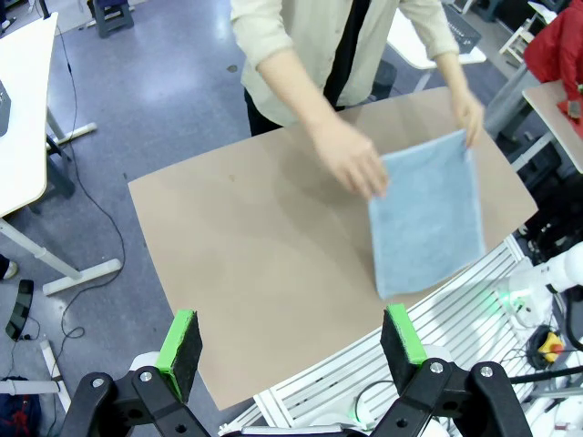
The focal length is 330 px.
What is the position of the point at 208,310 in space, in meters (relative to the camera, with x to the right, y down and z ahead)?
(-0.178, 0.189, 0.690)

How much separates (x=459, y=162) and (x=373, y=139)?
0.336m

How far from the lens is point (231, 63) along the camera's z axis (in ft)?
7.395

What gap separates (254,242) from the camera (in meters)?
0.769

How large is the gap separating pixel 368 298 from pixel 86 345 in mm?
1426

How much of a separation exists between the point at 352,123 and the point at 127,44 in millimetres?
2371

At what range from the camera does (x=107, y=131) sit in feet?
6.190

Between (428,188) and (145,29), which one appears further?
(145,29)

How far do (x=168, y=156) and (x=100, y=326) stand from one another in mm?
1047

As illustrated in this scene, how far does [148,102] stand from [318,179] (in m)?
1.712

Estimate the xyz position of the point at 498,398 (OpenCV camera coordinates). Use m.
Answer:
(0.064, 0.053, 0.077)

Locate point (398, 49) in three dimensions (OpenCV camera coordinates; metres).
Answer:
(0.458, -0.735, 1.207)

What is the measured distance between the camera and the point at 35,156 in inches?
30.75

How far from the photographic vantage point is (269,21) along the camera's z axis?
0.556m

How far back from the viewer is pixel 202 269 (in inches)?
28.57

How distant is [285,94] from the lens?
578 millimetres

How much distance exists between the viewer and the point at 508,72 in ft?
9.700

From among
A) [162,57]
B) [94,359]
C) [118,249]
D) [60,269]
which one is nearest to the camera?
[60,269]

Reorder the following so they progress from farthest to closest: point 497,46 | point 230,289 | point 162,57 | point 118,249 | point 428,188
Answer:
point 497,46
point 162,57
point 118,249
point 230,289
point 428,188

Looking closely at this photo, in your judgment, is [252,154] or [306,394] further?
[252,154]

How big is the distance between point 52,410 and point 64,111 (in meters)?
1.971

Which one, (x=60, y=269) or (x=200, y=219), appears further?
(x=60, y=269)

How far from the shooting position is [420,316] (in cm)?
88.7
